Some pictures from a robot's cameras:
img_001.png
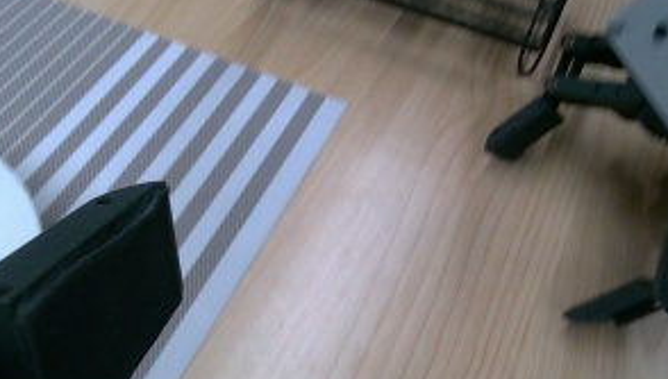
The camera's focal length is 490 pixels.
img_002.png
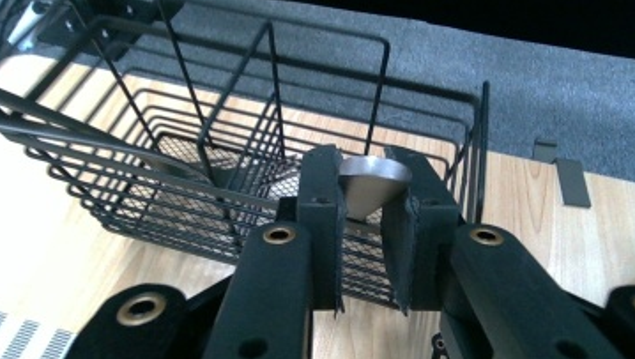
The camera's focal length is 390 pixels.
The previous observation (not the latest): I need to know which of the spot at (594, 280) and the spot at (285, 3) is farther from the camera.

The spot at (285, 3)

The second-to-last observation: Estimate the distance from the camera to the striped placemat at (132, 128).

Approx. 30 cm

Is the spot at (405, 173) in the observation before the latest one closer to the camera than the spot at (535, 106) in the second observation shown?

Yes

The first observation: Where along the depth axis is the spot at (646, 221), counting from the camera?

Approx. 24 cm

